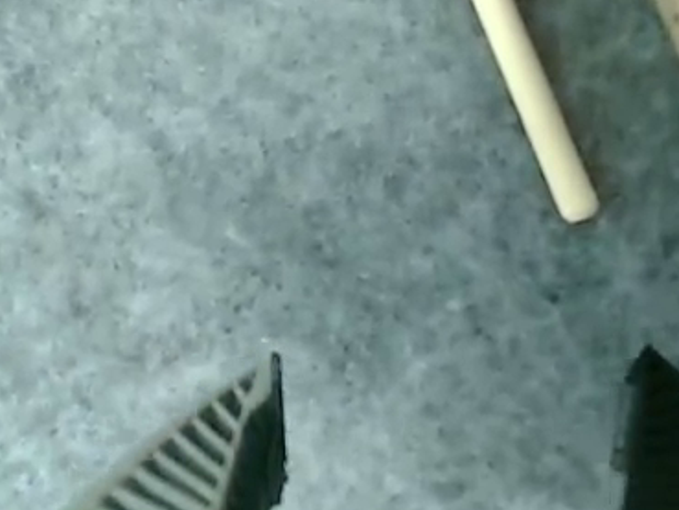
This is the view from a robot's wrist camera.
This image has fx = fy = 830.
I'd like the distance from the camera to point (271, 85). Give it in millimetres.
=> It's about 130 millimetres away.
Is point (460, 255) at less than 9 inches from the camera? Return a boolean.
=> True
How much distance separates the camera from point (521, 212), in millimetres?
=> The depth is 124 millimetres.
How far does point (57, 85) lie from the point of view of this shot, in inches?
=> Roughly 5.4 inches.
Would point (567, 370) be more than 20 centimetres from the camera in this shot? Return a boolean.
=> False
